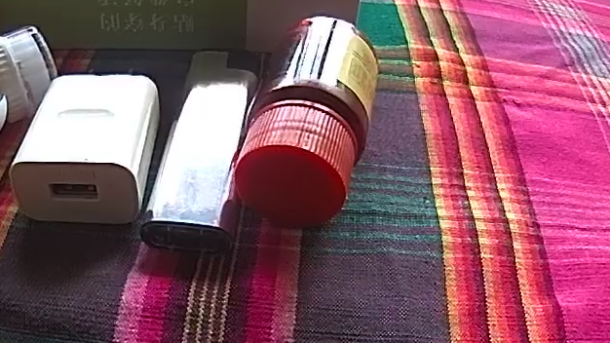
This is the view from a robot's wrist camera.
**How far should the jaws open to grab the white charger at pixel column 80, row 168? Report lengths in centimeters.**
3.3

